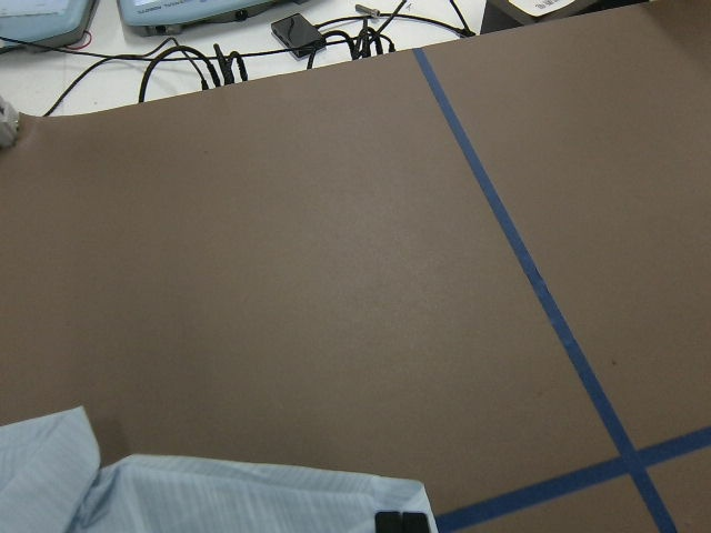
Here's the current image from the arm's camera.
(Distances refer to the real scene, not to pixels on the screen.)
The distance of the spot at pixel (198, 354) from the spot at pixel (76, 191) is about 18.8 cm.
The z-distance from the camera to the spot at pixel (76, 191) is 41.9 cm.
Comparing the spot at pixel (223, 94) and the spot at pixel (540, 479), the more distant object is the spot at pixel (223, 94).
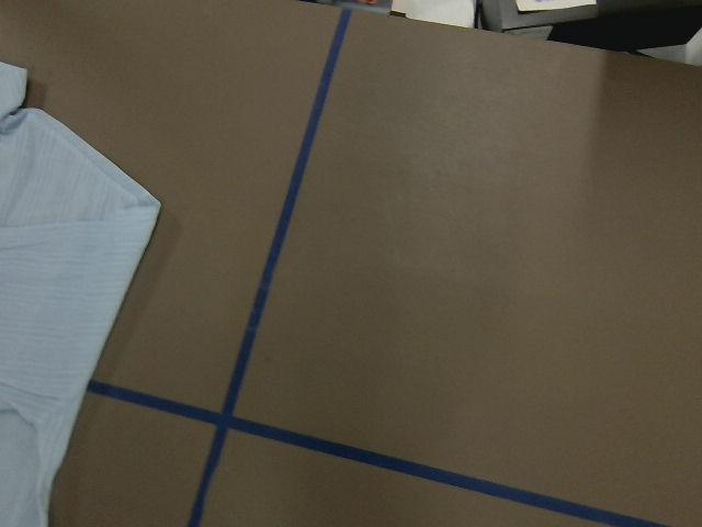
The distance of the spot at pixel (262, 182) from the spot at pixel (48, 494) is about 31.4 cm.
The z-distance from the camera to the spot at pixel (461, 426) is 40.6 cm.
